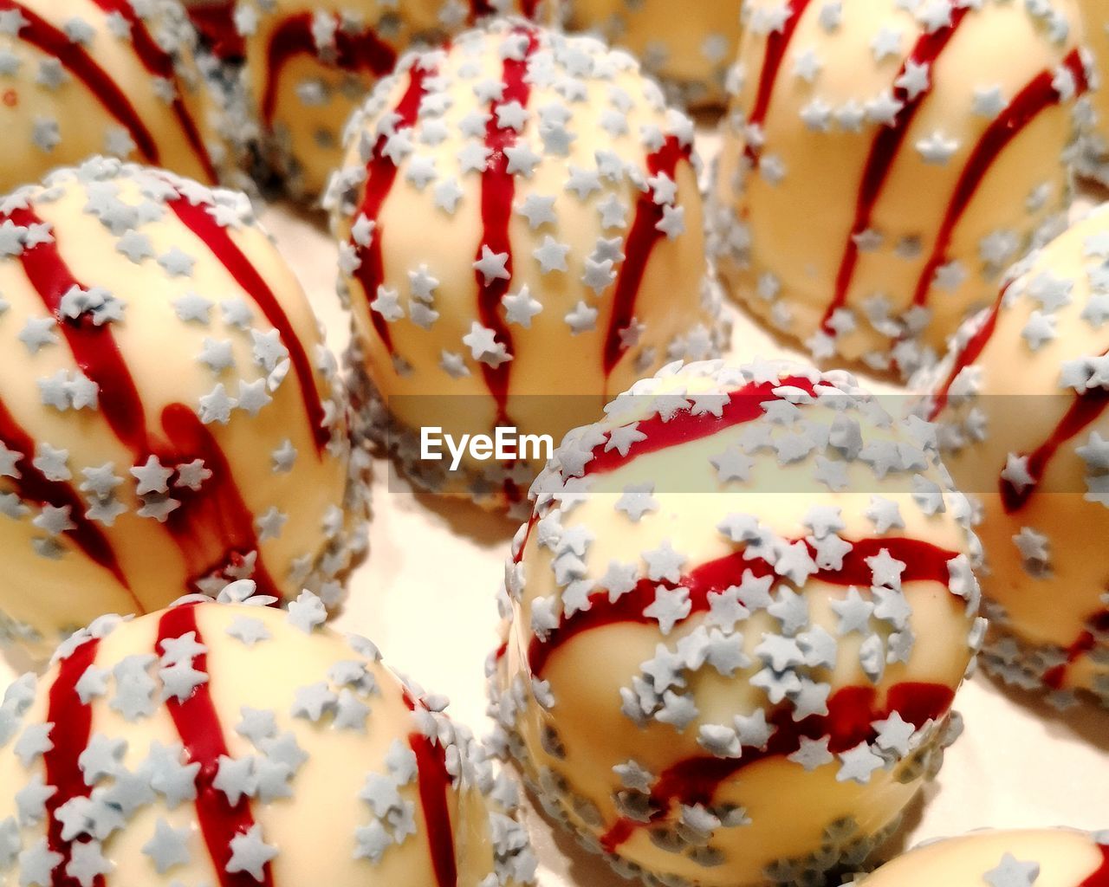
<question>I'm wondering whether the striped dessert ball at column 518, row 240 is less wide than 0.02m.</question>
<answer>No</answer>
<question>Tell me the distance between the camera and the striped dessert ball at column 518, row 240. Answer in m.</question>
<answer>0.153</answer>
